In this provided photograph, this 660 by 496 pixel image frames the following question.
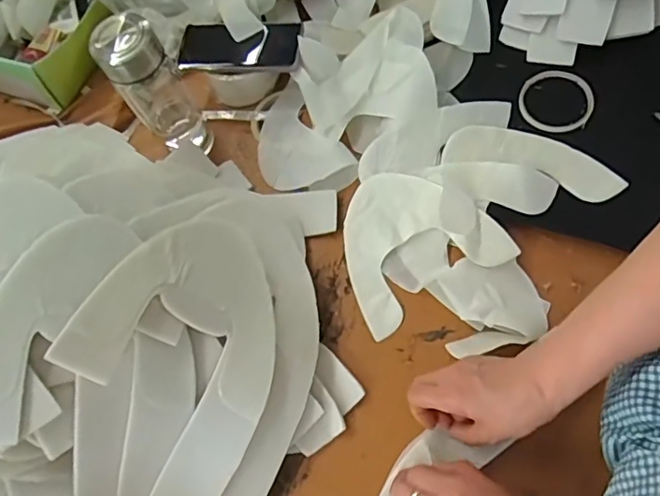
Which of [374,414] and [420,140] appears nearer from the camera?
[374,414]

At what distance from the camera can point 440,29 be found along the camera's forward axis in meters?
0.669

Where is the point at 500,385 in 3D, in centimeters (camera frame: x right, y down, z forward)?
(14.6, 11.7, 46.5)

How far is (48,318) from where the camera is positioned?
1.534ft

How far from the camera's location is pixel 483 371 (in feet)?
1.583

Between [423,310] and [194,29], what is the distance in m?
0.458

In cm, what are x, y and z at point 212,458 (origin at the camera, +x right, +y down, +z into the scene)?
(-11.1, 19.9, 51.6)

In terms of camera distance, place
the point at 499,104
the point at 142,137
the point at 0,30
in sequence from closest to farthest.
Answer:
the point at 499,104 → the point at 142,137 → the point at 0,30

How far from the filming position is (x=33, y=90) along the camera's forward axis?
77.7cm

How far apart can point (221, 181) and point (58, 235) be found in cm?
22.2

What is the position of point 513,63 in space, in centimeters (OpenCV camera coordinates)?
(23.1, -23.3, 68.7)

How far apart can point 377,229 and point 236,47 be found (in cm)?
29.7

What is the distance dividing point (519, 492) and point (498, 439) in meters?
0.091

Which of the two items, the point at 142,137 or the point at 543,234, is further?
the point at 142,137

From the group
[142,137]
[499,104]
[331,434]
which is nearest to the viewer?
[331,434]

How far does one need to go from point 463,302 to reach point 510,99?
259 millimetres

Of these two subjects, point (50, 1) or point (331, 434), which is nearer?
point (331, 434)

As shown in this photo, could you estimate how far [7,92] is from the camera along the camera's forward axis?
808mm

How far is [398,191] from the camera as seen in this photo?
64.3 cm

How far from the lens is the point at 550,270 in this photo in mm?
599

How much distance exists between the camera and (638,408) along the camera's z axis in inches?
16.05

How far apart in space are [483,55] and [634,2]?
17.1 cm

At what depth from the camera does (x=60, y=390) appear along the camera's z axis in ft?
1.544
